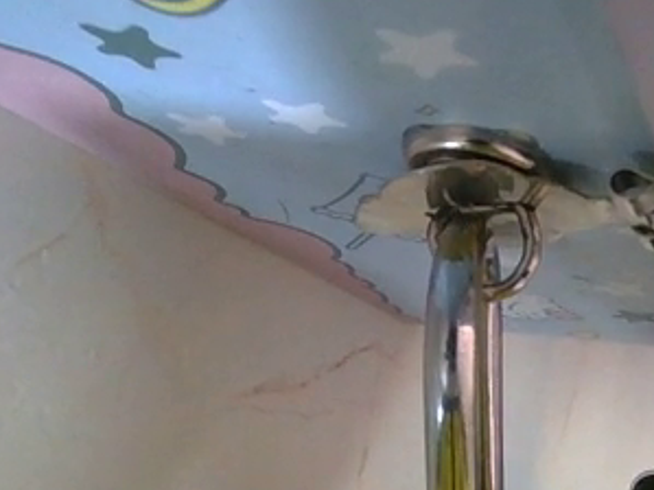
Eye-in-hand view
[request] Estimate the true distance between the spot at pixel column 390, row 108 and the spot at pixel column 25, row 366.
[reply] 4.8 cm
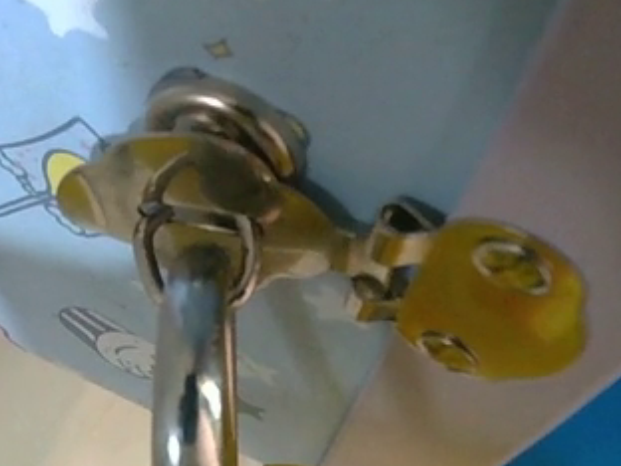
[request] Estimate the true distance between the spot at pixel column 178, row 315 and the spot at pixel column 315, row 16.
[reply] 2.7 cm
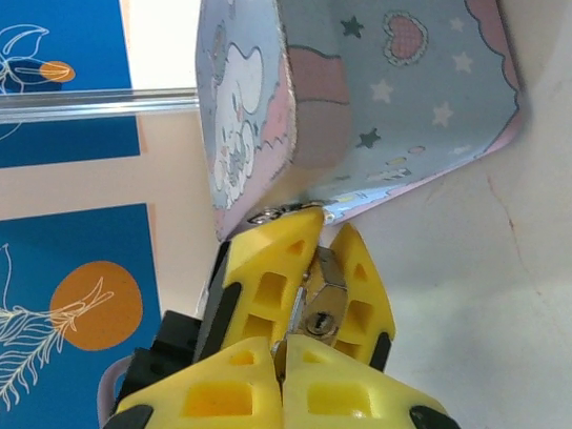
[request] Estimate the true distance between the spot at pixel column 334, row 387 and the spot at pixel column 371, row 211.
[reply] 16.3 cm
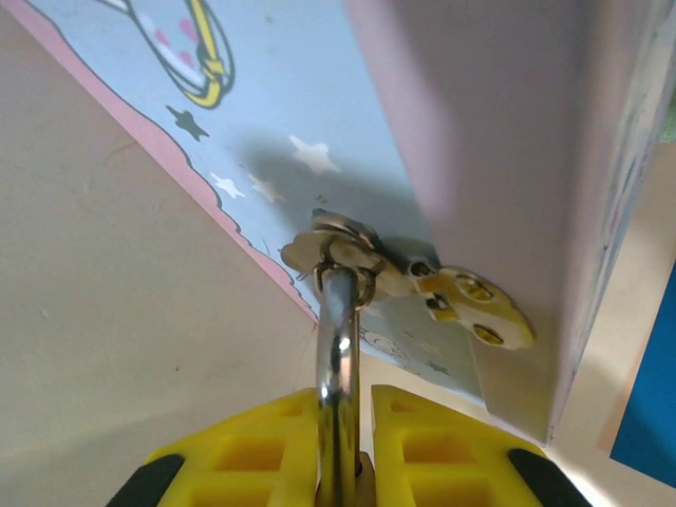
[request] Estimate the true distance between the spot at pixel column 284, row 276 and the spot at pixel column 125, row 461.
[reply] 5.7 cm
